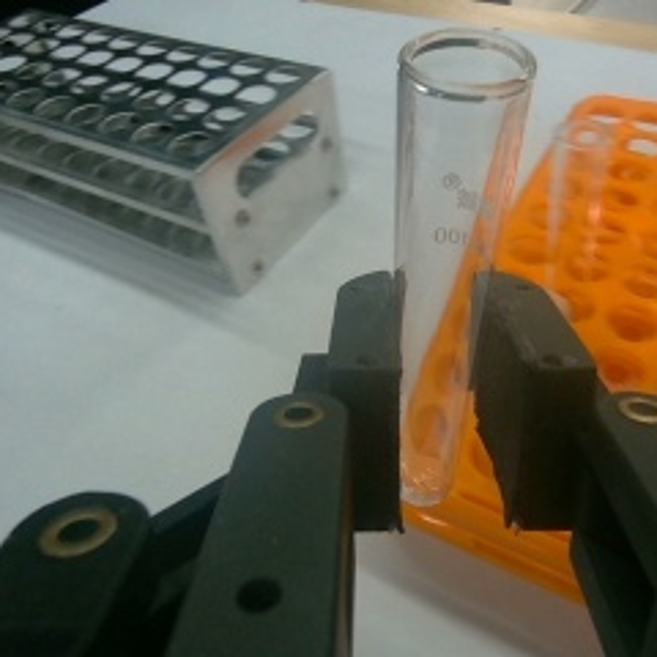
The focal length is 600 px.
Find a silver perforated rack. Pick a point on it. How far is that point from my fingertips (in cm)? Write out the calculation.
Where the fingertips would meet: at (439, 374), depth ≈ 11.2 cm
Silver perforated rack: at (162, 132), depth ≈ 26.9 cm
Ahead = object depth - fingertip depth = 26.9 - 11.2 = 15.7 cm
Right of the fingertips ≈ -11.3 cm
Down from the fingertips ≈ -9.8 cm
Straight-line distance = √(ahead² + right² + down²) = √(15.7² + (-11.3)² + (-9.8)²) = 21.7 cm
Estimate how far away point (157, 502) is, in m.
0.225
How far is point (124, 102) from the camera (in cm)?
28.8
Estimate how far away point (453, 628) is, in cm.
18.6
